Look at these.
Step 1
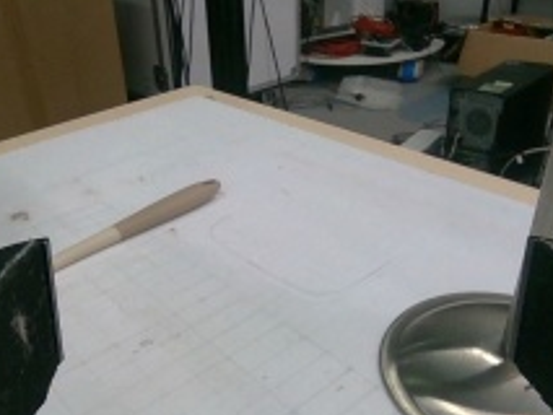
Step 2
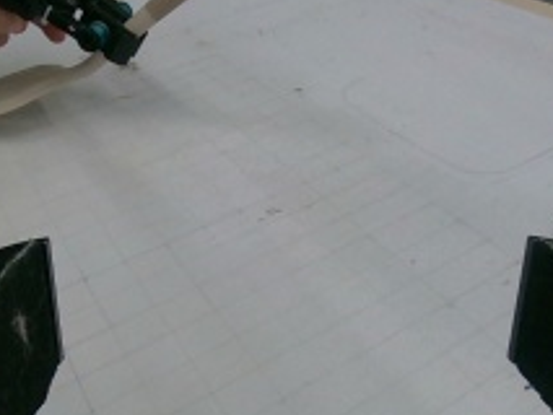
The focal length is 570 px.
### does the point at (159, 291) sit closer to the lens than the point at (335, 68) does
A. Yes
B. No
A

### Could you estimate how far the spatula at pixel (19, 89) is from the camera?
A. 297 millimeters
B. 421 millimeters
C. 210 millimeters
B

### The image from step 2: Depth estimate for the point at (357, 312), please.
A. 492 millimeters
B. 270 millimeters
B

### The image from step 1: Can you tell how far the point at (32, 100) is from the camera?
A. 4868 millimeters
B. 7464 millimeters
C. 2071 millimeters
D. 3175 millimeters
C

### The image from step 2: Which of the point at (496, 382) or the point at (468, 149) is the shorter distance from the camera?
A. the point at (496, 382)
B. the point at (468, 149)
A

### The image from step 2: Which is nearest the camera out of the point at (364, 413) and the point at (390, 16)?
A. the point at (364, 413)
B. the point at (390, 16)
A

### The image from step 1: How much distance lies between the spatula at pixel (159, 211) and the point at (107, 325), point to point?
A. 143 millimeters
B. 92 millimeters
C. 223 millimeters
A

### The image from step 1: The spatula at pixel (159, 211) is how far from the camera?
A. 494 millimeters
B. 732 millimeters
A

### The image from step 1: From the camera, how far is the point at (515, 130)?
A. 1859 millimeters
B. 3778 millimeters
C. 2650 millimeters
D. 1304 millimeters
A

